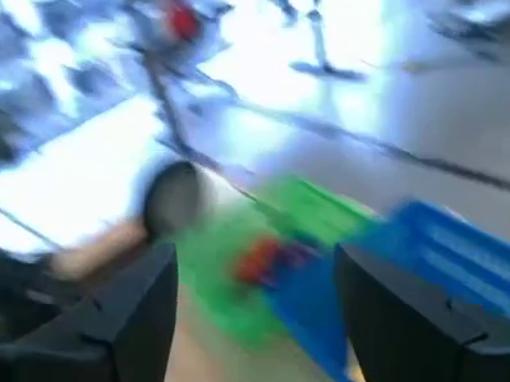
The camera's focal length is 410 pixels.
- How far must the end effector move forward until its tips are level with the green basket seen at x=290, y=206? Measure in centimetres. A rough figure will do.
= 28
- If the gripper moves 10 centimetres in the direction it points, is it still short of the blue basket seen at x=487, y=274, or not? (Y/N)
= Y
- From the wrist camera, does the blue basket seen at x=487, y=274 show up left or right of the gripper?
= right
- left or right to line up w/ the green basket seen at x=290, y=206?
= right
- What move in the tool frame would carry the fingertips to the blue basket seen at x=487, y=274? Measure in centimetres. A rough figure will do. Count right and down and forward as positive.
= 18, 11, 16
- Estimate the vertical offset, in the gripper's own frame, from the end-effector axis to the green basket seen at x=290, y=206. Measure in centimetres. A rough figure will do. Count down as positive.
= 11
